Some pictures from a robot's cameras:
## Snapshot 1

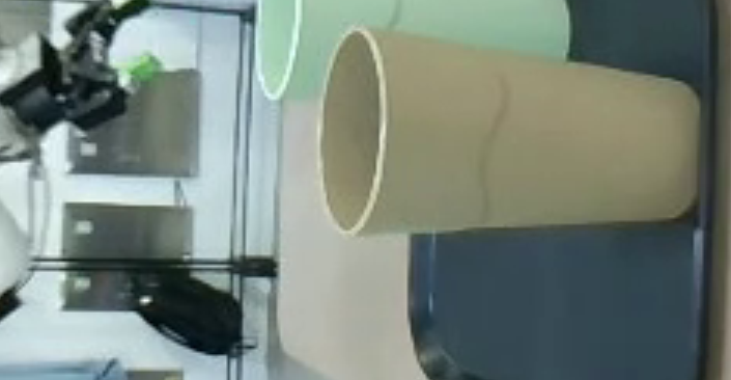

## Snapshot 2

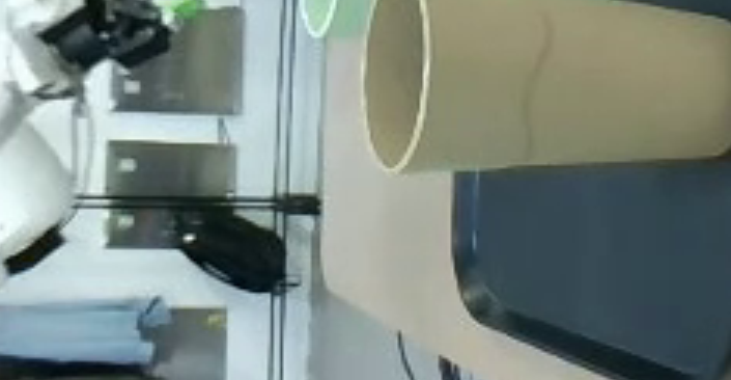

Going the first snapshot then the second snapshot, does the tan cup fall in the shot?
no
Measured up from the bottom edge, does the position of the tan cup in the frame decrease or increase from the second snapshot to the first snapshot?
decrease
